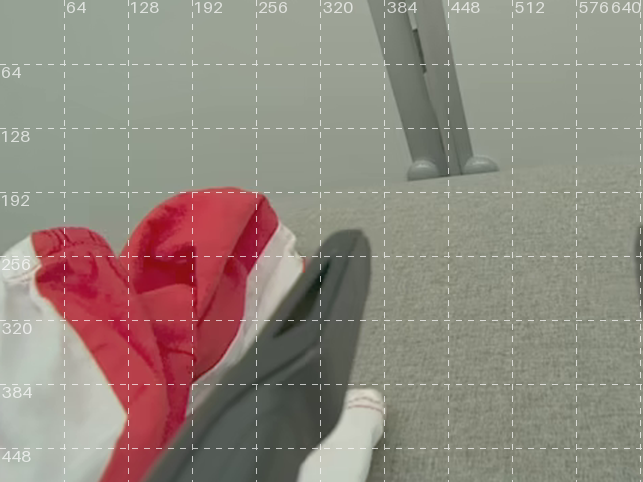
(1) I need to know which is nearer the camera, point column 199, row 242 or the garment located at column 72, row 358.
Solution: garment located at column 72, row 358
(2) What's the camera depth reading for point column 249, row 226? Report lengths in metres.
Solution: 0.336
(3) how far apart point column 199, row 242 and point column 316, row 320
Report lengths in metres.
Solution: 0.224
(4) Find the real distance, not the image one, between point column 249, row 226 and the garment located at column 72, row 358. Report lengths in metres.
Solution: 0.120
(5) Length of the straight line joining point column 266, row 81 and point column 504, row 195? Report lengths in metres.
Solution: 0.454
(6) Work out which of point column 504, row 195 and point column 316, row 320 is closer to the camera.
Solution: point column 316, row 320
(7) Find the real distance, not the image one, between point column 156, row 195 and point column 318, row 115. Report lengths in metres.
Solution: 0.253
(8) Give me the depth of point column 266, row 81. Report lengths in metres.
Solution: 0.782
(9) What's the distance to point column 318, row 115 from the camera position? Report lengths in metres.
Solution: 0.787
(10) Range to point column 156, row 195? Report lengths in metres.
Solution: 0.914
